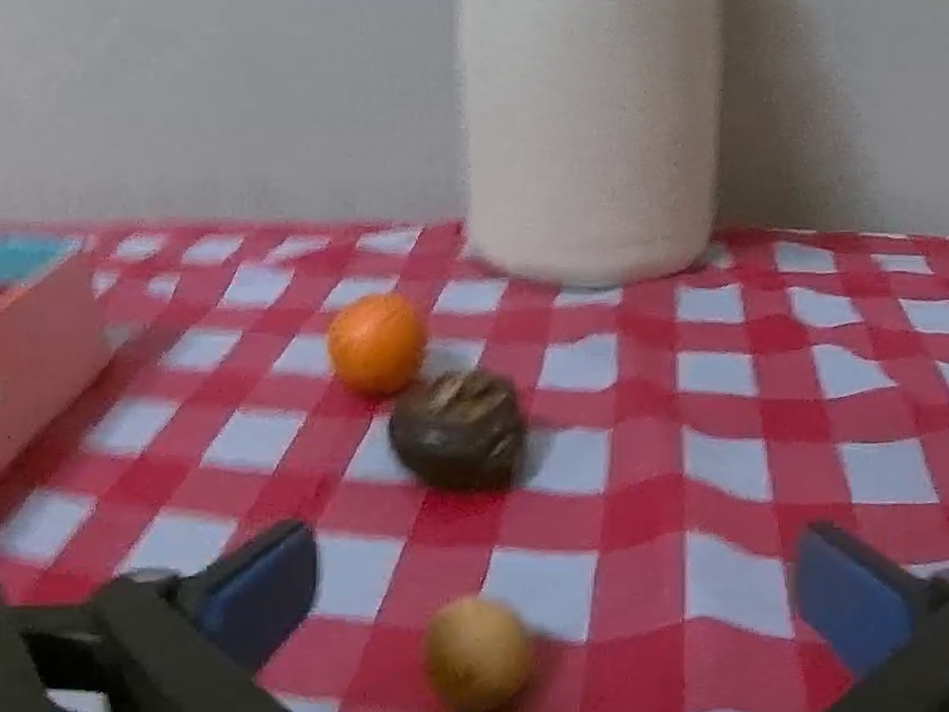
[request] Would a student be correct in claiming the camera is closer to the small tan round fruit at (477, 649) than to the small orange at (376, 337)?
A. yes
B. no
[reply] A.
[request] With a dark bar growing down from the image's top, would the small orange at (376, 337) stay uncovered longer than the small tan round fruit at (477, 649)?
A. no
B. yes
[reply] A.
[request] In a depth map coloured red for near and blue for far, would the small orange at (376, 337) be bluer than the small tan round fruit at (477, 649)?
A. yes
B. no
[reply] A.
